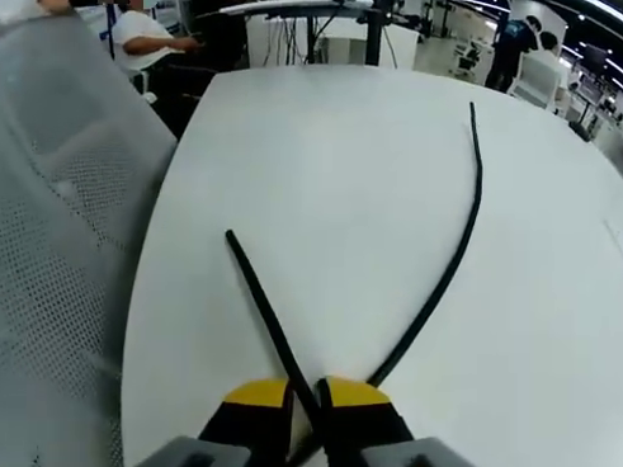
the spot at (149, 388) distance from lens: 10.7 centimeters
closer to viewer the spot at (194, 301) vs the spot at (307, 451): The spot at (307, 451)
camera range to the spot at (168, 401): 10.4 centimeters
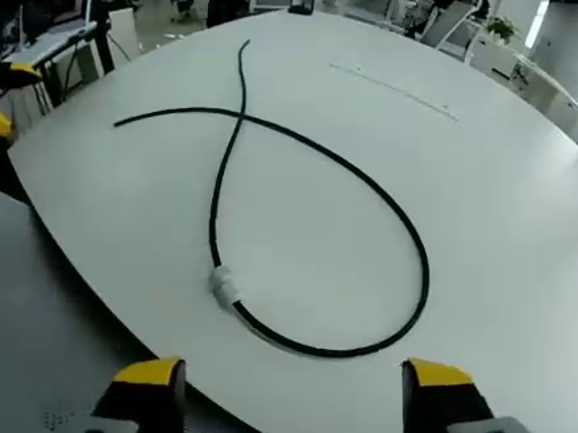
the spot at (236, 203) distance from lens: 28.0 centimeters
closer to viewer the spot at (487, 300) vs the spot at (312, 121): The spot at (487, 300)
camera range to the spot at (443, 217): 28.9 centimeters
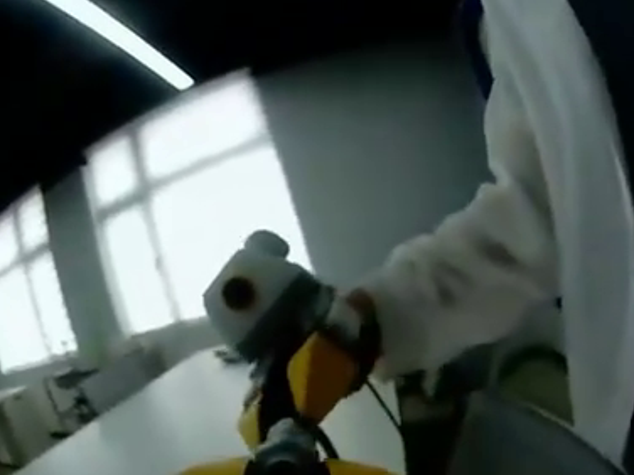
the spot at (392, 81) distance from lens: 239.2 centimeters
camera range to the spot at (206, 270): 252.0 centimeters
